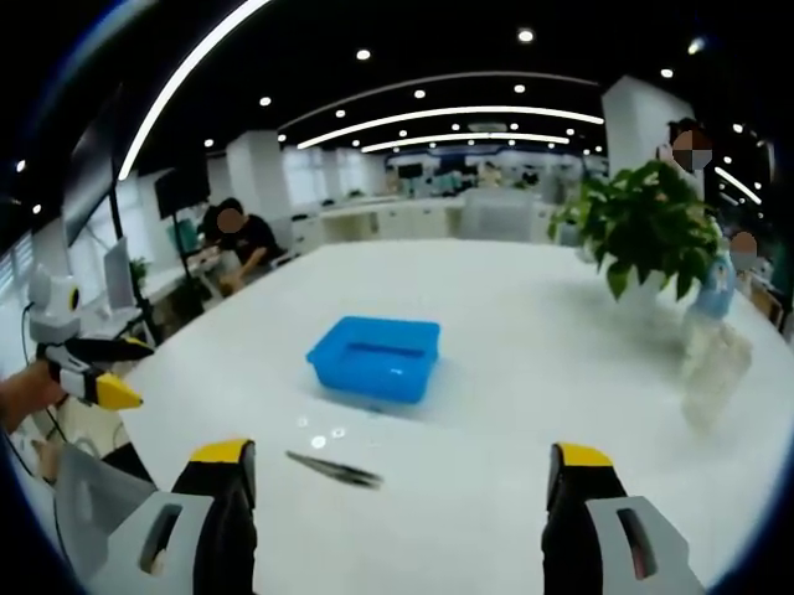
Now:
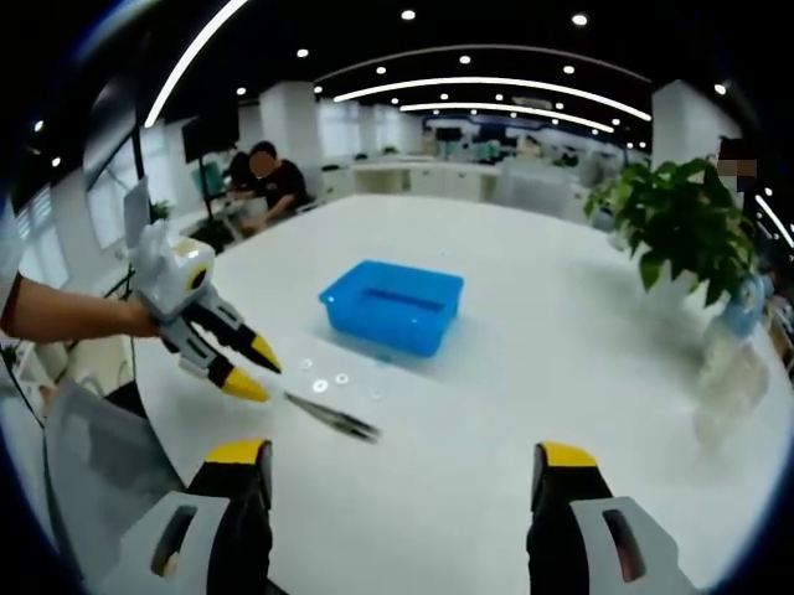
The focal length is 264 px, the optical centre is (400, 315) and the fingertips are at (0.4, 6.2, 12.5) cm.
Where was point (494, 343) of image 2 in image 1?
[477, 379]
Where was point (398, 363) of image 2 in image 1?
[389, 412]
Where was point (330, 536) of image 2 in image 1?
[347, 577]
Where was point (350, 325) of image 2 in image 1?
[339, 381]
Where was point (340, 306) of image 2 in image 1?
[327, 364]
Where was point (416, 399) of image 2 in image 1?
[410, 444]
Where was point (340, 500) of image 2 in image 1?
[352, 544]
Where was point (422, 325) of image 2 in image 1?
[406, 374]
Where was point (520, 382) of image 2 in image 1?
[506, 411]
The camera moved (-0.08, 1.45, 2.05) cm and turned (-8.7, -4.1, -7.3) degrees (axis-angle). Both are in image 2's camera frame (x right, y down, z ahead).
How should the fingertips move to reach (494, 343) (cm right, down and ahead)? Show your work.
Match in image 1: (477, 379)
Lens distortion: small
Without the rotation = (477, 379) rotated by (8.7, 4.1, 7.3) degrees = (489, 349)
Parallax in y = 349 - 343 = 6 px, too small to triangulate
Depth by eye ≈ 32.9 cm
Right of the camera ≈ 12.3 cm
Down from the camera ≈ 3.8 cm
Offset = (right, down, depth) - fingertips = (12.3, 3.8, 32.9) - (0.4, 6.2, 12.5) = (11.9, -2.4, 20.4) cm
Between the fingers? no
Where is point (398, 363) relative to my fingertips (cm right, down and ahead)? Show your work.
Match in image 1: (389, 412)
Lens distortion: small
Without the rotation = (389, 412) rotated by (8.7, 4.1, 7.3) degrees = (399, 368)
Parallax in y = 368 - 363 = 5 px, too small to triangulate
Depth by eye ≈ 31.1 cm
Right of the camera = (x - centre x) · depth / focal length = (398 - 400) · 31.1 / 264 = -0.2 cm
Down from the camera = (y - centre y) · depth / focal length = (363 - 315) · 31.1 / 264 = 5.7 cm
Offset = (right, down, depth) - fingertips = (-0.2, 5.7, 31.1) - (0.4, 6.2, 12.5) = (-0.6, -0.5, 18.6) cm
Between the fingers? no
